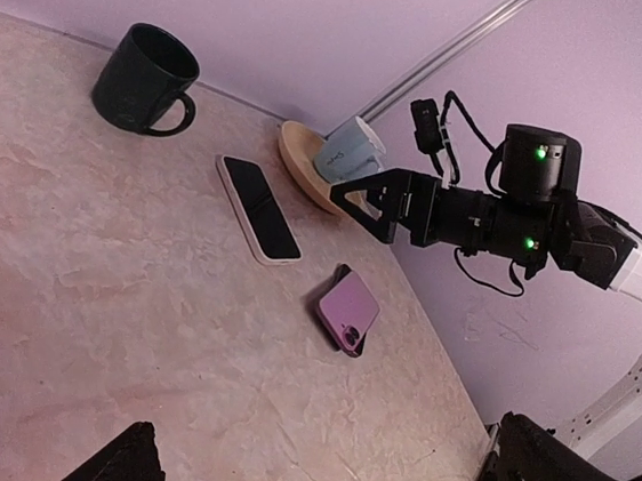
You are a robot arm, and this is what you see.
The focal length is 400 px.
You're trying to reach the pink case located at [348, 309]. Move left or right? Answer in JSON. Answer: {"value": "right"}
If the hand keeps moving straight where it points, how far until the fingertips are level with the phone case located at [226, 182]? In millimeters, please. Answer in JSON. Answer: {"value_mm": 385}
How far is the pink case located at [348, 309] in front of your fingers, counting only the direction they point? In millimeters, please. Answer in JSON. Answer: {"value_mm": 348}
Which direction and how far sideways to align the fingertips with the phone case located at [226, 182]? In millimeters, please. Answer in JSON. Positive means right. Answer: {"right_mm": -112}
